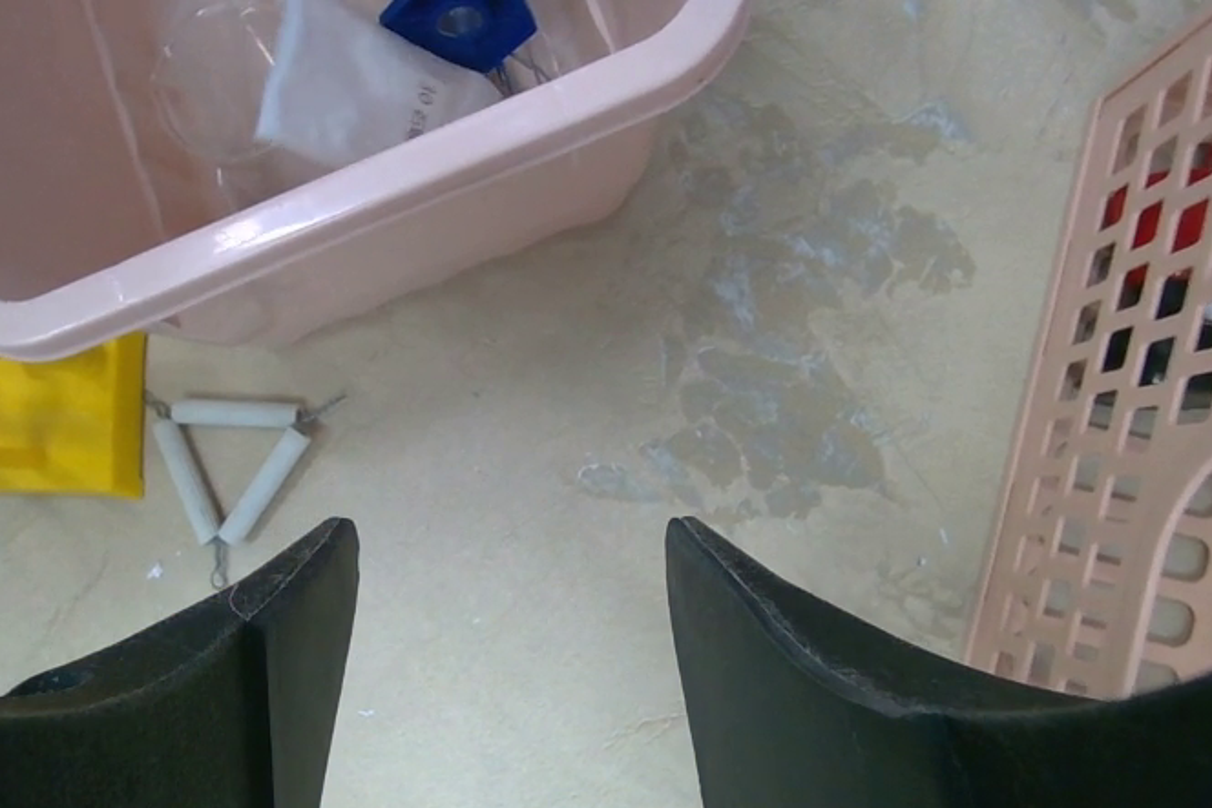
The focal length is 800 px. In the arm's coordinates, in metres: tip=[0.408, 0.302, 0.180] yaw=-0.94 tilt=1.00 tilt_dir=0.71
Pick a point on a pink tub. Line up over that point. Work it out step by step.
Pink tub: pixel (75, 241)
Where the gripper would land: (566, 531)
Error right in the picture ≈ -0.145 m
Error up in the picture ≈ 0.088 m
Picture right, in the arm's axes = (cos(yaw), sin(yaw)) = (cos(-0.94), sin(-0.94)) = (0.590, -0.808)
Picture up, in the arm's axes = (-sin(yaw), cos(yaw)) = (0.808, 0.590)
Move = error right * picture right + error up * picture up = -0.145 * (0.590, -0.808) + 0.088 * (0.808, 0.590) = (-0.014, 0.169) m
New position = tip + move = (0.408, 0.302) + (-0.014, 0.169) = (0.394, 0.471) m
Length of the move = sqrt((-0.014)^2 + 0.169^2) = 0.170 m
Lined up already (within 0.02 m)? 0.170 >= 0.02, so no
